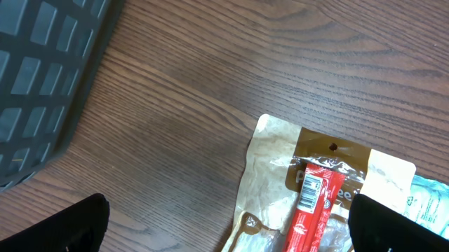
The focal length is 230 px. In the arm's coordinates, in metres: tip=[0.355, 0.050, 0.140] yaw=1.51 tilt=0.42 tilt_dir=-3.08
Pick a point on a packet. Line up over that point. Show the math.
Packet: pixel (287, 146)
Spot straight below the gripper: (231, 153)
Error right in the picture ≈ 0.059 m
Error up in the picture ≈ 0.008 m
Picture right, in the arm's axes = (cos(yaw), sin(yaw)) = (cos(1.51), sin(1.51)) = (0.061, 0.998)
Picture up, in the arm's axes = (-sin(yaw), cos(yaw)) = (-0.998, 0.061)
Move = error right · picture right + error up · picture up = 0.059 · (0.061, 0.998) + 0.008 · (-0.998, 0.061) = (-0.004, 0.059) m
Target = tip + move = (0.355, 0.050) + (-0.004, 0.059) = (0.351, 0.109) m
Length of the move = √((-0.004)² + 0.059²) = 0.059 m
Lined up before the move (within 0.02 m)? 0.059 ≥ 0.02, so no
